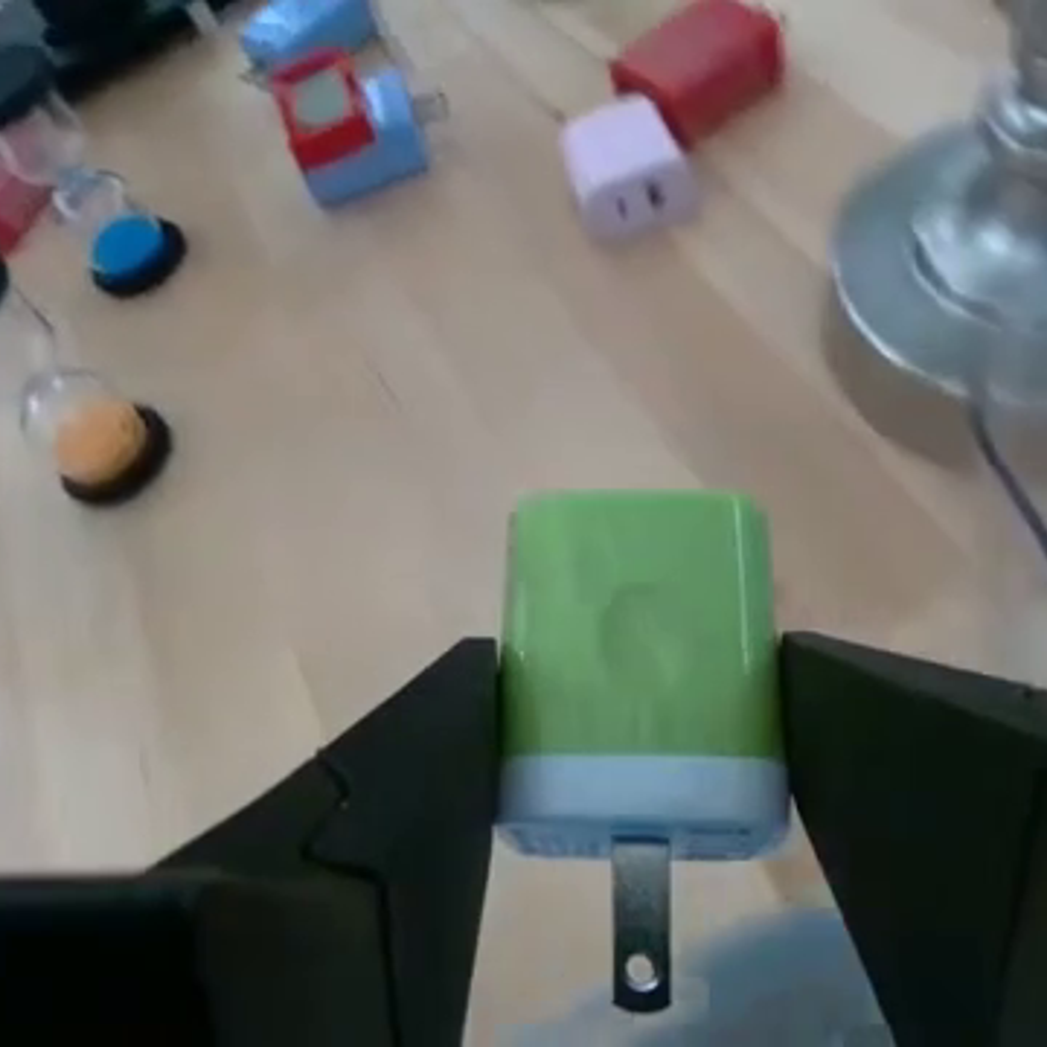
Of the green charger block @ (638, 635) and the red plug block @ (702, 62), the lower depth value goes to the green charger block.
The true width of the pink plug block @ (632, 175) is 4.0 centimetres.
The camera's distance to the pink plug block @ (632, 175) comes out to 34.4 centimetres.
